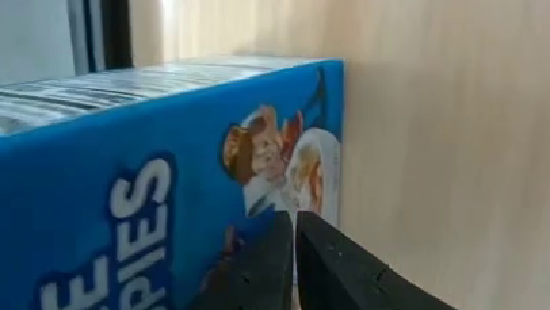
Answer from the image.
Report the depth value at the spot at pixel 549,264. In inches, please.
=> 4.8 inches
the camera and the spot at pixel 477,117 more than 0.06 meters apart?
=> yes
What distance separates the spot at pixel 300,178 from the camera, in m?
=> 0.123 meters
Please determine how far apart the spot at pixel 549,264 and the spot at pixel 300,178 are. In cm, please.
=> 7.2 centimeters
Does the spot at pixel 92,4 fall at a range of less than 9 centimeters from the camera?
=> no
